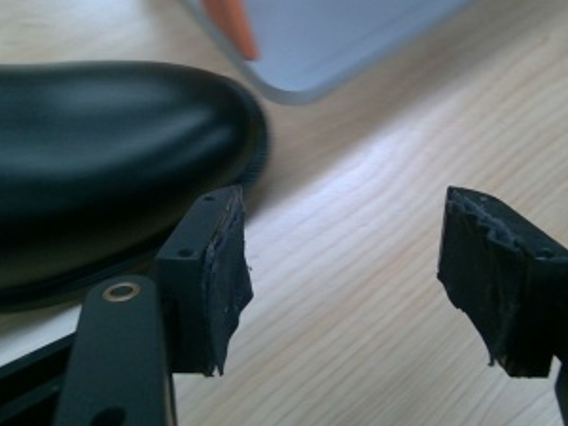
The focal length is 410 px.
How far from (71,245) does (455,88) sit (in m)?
0.211

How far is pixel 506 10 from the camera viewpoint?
26.0cm

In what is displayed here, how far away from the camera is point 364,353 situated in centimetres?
17.5

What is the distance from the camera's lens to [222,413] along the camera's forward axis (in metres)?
0.161

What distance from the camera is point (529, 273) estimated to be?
6.9 cm

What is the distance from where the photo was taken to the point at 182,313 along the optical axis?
7.5cm

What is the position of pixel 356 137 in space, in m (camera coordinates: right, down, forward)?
(0.038, -0.039, 0.213)

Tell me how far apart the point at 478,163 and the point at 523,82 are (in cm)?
7.0

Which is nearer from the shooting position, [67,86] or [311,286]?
[67,86]

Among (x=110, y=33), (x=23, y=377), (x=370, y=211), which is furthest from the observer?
(x=110, y=33)

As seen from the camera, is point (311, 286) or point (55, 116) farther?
point (311, 286)

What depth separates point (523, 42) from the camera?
25.1cm

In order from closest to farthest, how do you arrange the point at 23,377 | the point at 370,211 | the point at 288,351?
the point at 23,377 → the point at 288,351 → the point at 370,211

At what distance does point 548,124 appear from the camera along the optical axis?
230 millimetres

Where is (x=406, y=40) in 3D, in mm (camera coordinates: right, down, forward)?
(72, -101, 236)

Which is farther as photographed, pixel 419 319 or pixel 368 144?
pixel 368 144

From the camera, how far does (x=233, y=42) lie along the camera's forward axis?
207 millimetres

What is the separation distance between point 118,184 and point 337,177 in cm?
10.1

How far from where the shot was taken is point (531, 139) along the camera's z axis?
225 mm

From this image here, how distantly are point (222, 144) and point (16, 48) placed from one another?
12.7 cm

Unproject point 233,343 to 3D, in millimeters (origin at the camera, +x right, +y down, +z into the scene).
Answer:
(-20, 54, 171)

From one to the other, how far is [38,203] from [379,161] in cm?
15.0

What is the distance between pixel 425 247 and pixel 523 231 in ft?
0.398
